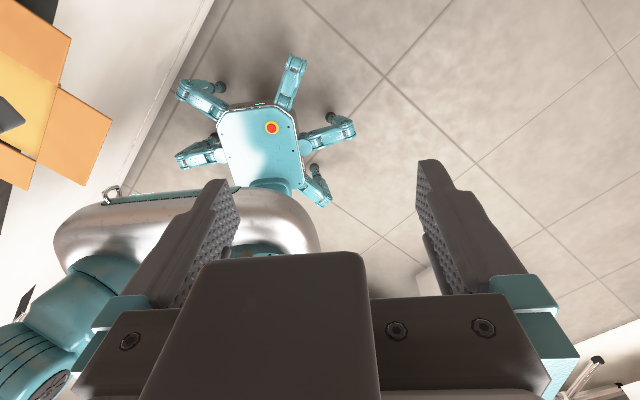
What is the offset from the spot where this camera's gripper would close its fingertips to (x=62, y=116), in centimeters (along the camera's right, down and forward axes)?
(-34.8, -10.9, 25.1)

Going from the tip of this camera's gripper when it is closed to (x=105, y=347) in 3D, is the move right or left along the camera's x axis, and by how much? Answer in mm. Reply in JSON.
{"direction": "left", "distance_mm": 51}

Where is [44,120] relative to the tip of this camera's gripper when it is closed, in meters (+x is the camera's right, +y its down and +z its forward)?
(-0.382, -0.106, 0.262)

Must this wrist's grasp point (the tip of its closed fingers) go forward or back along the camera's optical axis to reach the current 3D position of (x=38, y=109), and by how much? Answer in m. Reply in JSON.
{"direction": "forward", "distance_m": 0.253}

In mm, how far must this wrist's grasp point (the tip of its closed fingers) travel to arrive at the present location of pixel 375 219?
1489

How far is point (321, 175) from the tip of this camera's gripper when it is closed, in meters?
1.319

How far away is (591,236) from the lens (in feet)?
5.335

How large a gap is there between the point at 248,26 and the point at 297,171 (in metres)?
0.563

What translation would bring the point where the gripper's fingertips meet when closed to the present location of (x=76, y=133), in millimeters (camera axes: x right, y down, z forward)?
(-340, -89, 265)

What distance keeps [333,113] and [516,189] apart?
0.974 metres

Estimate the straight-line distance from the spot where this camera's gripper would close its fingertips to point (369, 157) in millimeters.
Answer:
1286

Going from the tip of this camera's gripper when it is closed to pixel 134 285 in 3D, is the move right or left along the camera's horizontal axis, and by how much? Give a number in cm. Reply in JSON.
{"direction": "left", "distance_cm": 6.2}

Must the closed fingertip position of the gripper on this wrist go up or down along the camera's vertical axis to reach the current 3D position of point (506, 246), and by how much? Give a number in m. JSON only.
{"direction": "down", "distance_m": 0.018}

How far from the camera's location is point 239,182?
119.8 centimetres

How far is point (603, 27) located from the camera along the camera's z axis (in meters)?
1.085

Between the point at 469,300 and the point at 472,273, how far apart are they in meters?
0.021

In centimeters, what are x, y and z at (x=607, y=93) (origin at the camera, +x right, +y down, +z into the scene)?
(114.6, -42.4, 121.1)

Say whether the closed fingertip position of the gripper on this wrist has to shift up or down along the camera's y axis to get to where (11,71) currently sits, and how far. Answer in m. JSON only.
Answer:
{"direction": "up", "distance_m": 0.159}

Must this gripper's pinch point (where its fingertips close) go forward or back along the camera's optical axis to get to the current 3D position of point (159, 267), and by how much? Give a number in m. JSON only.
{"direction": "back", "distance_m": 0.054}

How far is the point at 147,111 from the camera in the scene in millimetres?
1175
